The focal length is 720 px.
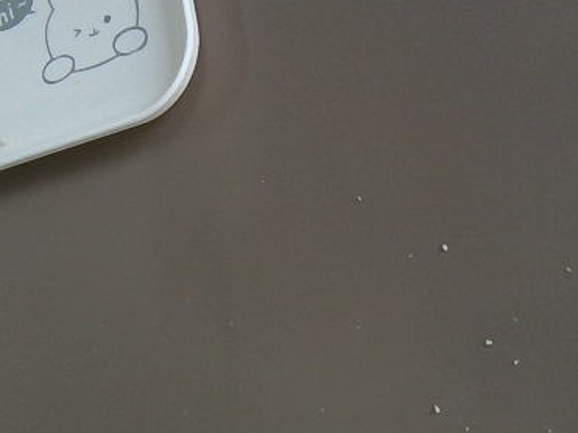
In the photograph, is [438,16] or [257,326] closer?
[438,16]

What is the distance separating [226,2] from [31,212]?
0.137 metres

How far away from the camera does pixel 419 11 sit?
274mm

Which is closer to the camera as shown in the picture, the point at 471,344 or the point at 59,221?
the point at 471,344

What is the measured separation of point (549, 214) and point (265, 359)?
123mm

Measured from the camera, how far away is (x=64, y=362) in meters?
0.332

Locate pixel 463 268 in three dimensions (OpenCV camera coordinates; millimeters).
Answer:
(63, 19, 261)

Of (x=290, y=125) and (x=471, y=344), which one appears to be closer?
(x=471, y=344)

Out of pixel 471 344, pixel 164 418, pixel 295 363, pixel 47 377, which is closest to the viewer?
pixel 471 344

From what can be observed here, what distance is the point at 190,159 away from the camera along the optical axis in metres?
0.311

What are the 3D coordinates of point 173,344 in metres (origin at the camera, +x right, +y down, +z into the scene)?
(-0.049, 0.055, 0.309)

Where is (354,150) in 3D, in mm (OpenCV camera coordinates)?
(26, -26, 281)

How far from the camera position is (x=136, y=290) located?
318 millimetres

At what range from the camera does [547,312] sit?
9.75 inches

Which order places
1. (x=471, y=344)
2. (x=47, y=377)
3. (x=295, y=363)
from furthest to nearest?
(x=47, y=377), (x=295, y=363), (x=471, y=344)

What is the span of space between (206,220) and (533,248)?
5.23 inches

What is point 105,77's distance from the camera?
0.331m

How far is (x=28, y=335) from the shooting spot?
0.341 metres

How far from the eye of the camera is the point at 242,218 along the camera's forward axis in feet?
0.981

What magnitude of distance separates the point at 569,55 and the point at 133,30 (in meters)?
0.187

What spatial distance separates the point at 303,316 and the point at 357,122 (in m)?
0.080

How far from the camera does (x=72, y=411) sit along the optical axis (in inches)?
12.91

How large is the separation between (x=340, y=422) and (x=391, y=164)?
0.101 meters
